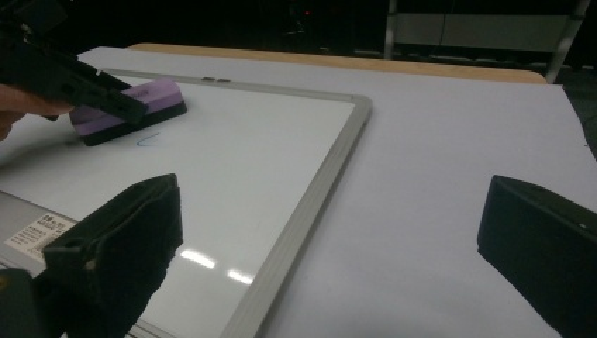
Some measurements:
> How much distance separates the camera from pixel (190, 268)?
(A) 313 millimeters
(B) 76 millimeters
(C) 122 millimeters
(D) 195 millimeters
D
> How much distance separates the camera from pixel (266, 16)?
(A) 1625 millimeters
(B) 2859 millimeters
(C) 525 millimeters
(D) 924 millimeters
A
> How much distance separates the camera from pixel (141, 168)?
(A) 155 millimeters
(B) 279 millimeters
B
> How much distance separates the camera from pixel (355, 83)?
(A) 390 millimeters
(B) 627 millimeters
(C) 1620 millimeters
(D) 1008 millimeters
A
